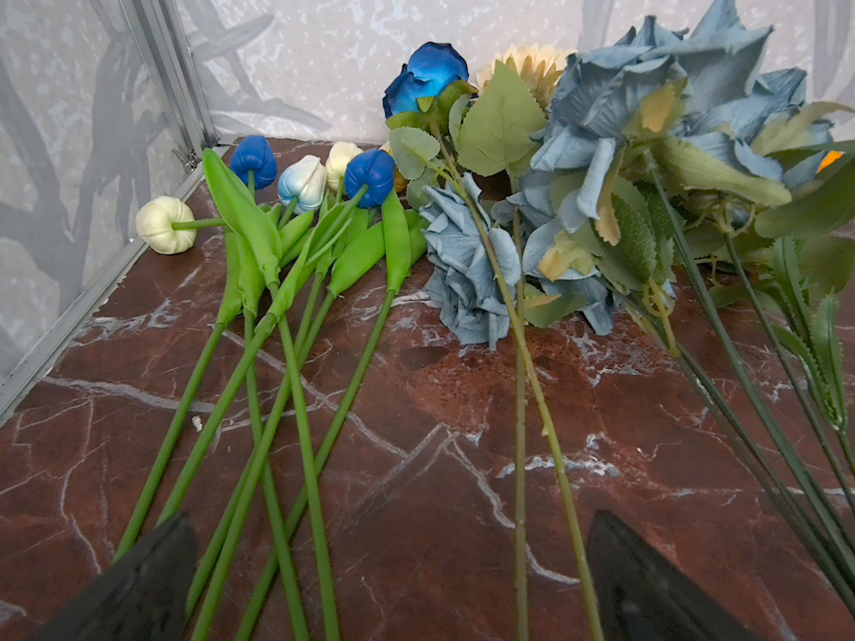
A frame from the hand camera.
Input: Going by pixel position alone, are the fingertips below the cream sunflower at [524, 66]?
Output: Yes.
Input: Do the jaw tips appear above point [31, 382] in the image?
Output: No.
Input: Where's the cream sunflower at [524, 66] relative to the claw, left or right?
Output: Aligning the TCP with the cream sunflower at [524, 66] requires a shift to the right.
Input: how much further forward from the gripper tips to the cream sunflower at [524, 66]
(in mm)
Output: Projected onto the approach axis, the distance from the fingertips to the cream sunflower at [524, 66] comes to 311 mm.
